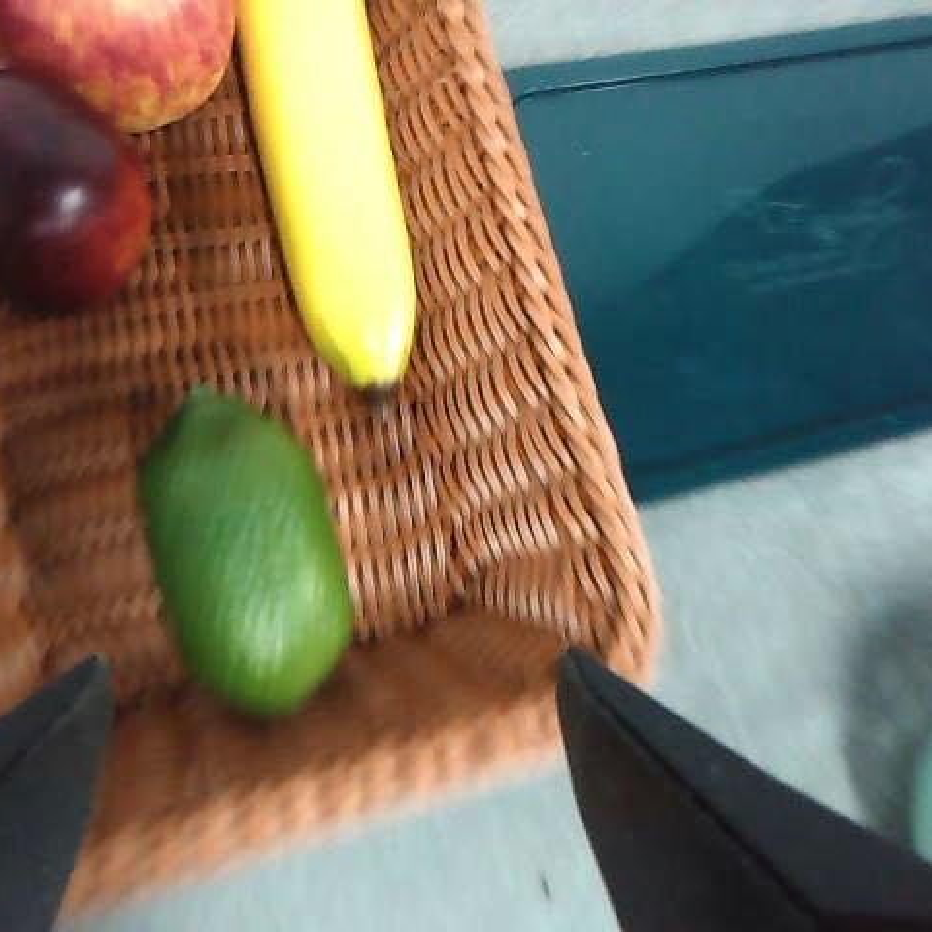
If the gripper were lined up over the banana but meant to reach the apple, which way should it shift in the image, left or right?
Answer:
left
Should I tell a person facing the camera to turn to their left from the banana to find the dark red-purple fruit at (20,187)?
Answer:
no
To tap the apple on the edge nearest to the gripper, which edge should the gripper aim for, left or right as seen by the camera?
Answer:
right
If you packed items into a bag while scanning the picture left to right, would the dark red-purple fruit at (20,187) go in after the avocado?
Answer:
no
